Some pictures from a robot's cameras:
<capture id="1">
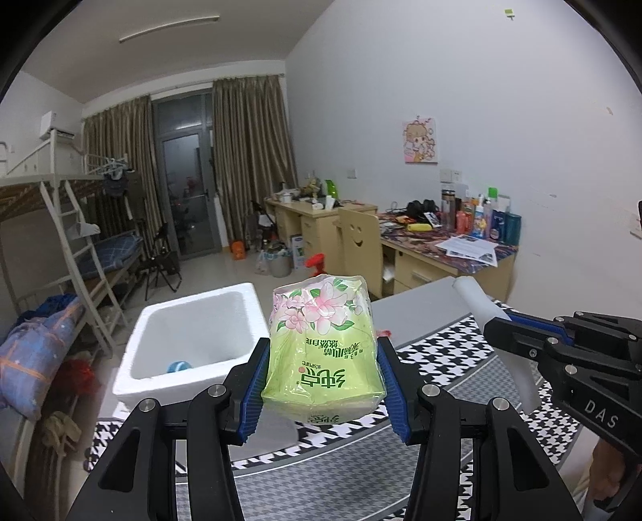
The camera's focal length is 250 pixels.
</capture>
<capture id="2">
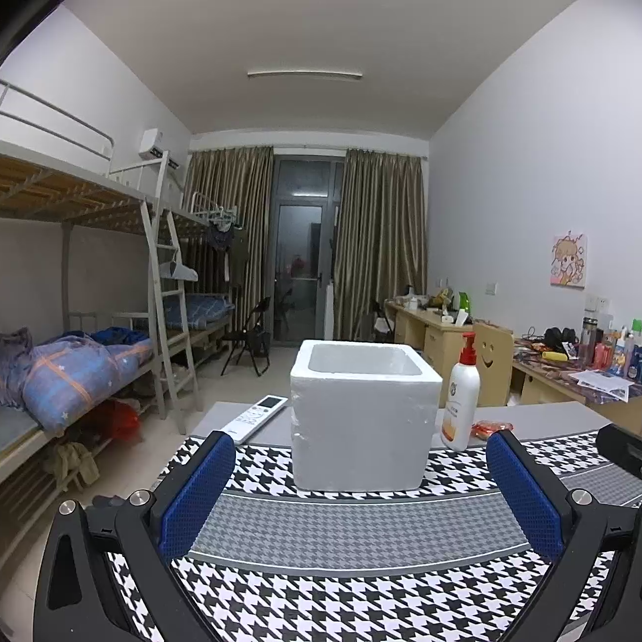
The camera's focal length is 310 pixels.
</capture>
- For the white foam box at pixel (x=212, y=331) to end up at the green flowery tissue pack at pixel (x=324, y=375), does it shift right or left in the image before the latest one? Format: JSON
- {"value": "right"}
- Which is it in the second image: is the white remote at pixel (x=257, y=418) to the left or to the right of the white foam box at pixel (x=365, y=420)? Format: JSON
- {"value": "left"}
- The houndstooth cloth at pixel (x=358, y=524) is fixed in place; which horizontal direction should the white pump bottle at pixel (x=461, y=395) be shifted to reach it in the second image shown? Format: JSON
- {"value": "left"}
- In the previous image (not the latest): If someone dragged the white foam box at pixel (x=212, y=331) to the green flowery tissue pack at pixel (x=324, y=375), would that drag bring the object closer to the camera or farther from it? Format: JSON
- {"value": "closer"}
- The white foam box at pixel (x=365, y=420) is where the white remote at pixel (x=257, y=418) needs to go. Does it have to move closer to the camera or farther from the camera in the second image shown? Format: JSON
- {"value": "closer"}
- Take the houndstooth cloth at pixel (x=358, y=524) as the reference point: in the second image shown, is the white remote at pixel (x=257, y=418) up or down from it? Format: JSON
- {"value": "up"}
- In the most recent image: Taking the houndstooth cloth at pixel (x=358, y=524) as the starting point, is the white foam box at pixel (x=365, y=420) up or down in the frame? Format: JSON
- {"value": "up"}
